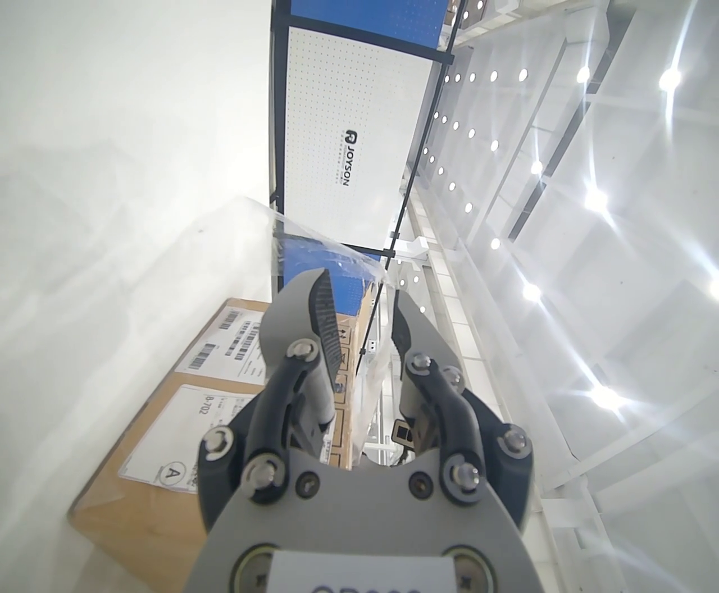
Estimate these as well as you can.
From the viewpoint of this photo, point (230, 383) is 22.1 cm away.
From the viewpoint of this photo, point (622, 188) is 378.3 cm away.
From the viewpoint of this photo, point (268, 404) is 7.3 cm away.
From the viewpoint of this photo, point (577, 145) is 442.0 cm away.
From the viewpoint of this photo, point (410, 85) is 175.0 cm away.
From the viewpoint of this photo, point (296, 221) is 238.5 cm away.
